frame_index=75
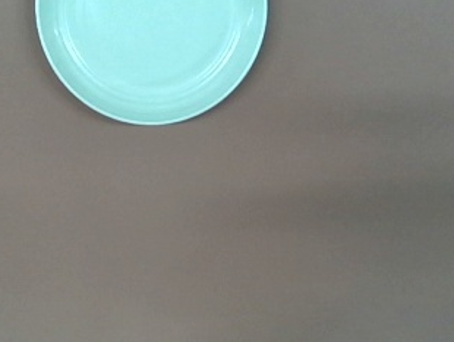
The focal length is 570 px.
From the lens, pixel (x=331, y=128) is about 22in away.
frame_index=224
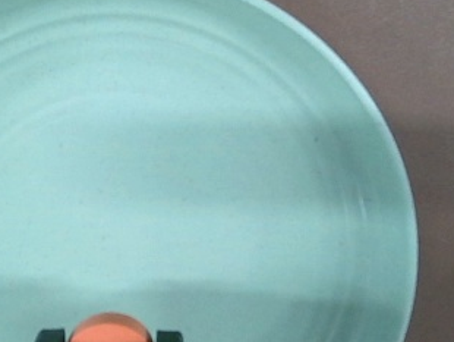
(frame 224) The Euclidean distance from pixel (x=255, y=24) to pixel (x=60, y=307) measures 5in.
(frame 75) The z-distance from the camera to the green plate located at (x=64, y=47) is 19in.
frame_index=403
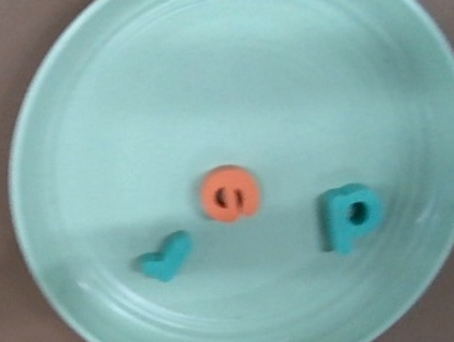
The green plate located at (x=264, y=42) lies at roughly 10in from the camera.
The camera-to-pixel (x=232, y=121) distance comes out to 10in.
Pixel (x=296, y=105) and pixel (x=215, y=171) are 2in apart.
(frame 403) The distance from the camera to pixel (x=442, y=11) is 10in.
